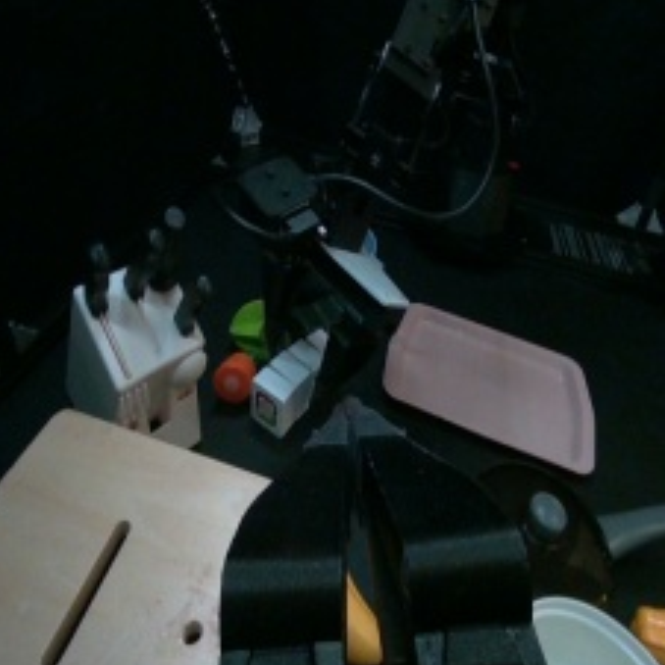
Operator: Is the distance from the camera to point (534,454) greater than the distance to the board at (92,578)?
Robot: yes
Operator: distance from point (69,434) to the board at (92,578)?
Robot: Just about 75 mm.
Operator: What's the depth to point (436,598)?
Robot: I'd estimate 70 mm.
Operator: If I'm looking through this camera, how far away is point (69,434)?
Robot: Somewhere near 258 mm.
